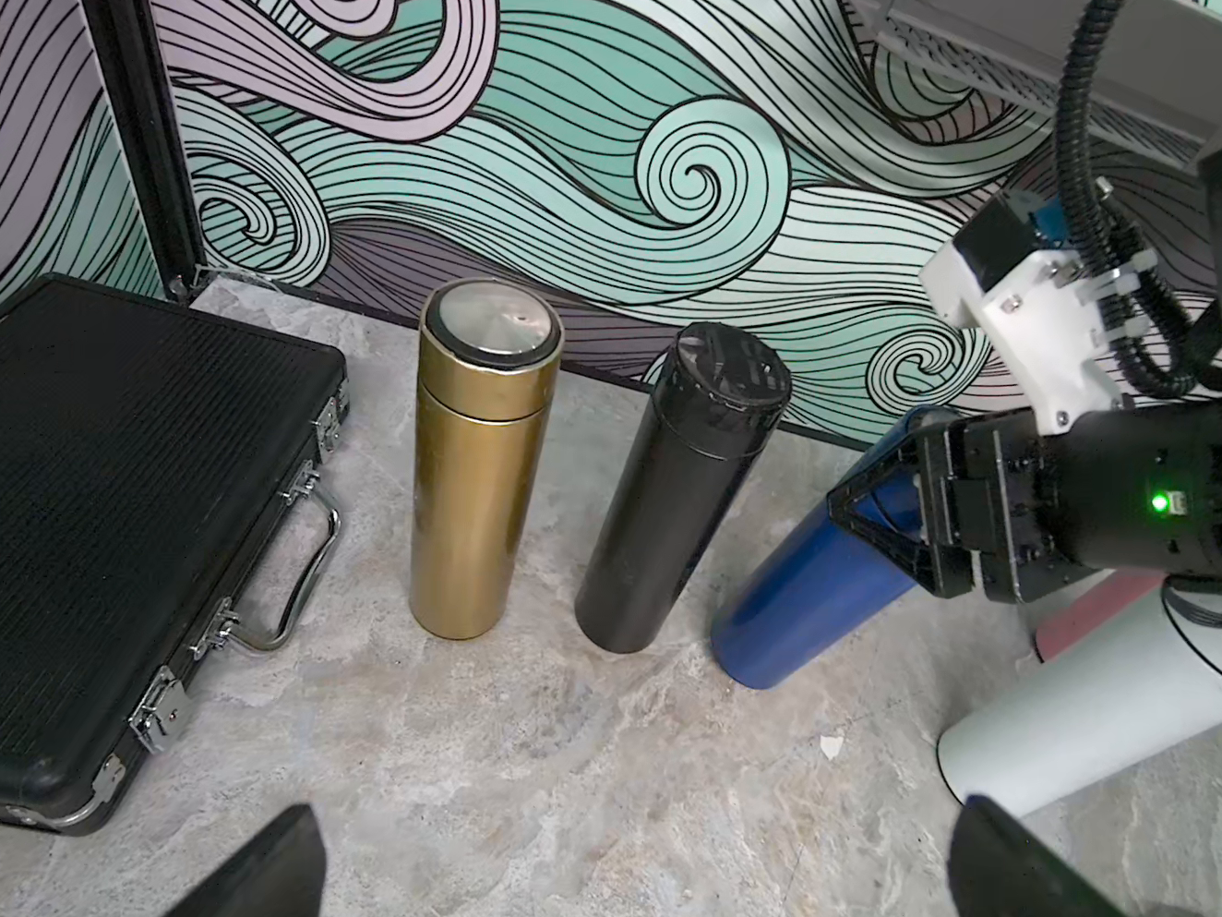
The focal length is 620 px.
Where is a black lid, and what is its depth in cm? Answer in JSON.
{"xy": [725, 376], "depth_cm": 29.1}
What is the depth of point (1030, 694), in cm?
39.2
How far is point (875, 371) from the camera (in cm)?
65.9
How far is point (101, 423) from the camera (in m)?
0.368
